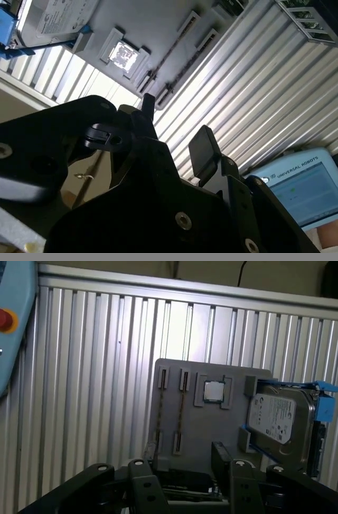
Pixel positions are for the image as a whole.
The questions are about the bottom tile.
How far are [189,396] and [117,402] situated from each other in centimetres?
12.7

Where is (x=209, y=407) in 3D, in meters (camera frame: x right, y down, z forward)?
(0.069, 0.031, 0.364)

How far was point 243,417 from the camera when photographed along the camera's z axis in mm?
368

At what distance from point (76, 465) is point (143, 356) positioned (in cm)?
23.0

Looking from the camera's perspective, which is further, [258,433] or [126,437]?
[126,437]

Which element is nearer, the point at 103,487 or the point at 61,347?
the point at 103,487

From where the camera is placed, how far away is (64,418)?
1.195 ft

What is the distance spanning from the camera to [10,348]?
32.2 cm

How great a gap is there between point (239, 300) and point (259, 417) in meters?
0.20

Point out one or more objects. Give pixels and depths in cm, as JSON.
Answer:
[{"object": "ram", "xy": [180, 413], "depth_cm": 36.1}, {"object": "grey fixture", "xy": [212, 430], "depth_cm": 36.8}, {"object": "counter", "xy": [79, 377], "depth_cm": 36.1}]

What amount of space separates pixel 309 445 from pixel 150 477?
210mm

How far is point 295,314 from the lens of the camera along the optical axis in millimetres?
365

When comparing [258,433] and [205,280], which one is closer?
[258,433]

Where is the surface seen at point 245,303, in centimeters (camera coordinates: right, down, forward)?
(13.2, -15.0, 36.0)

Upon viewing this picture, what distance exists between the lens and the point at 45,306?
1.140 ft

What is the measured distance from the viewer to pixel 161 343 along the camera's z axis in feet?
1.18

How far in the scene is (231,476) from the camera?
9.4 centimetres

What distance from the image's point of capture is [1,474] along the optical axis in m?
0.37
